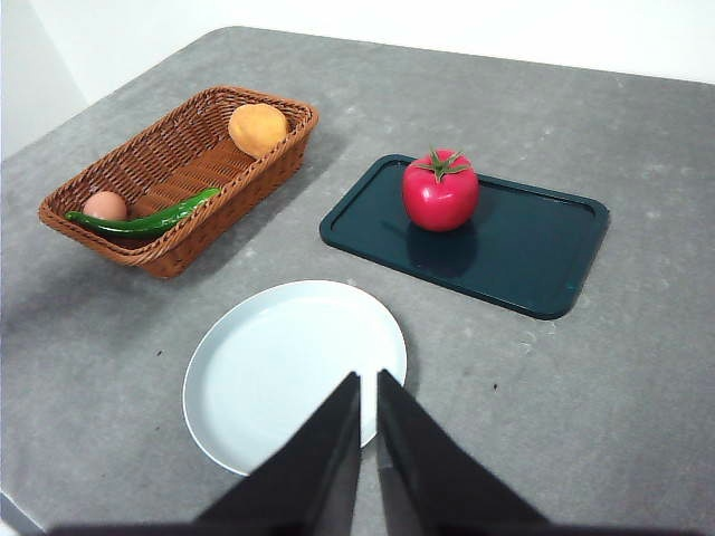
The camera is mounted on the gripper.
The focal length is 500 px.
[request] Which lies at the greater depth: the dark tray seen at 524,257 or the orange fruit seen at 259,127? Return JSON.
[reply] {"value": "orange fruit"}
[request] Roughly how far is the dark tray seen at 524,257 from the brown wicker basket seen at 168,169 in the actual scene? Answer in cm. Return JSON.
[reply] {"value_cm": 44.5}
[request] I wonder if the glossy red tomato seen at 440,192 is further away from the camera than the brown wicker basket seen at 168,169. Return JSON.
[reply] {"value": false}
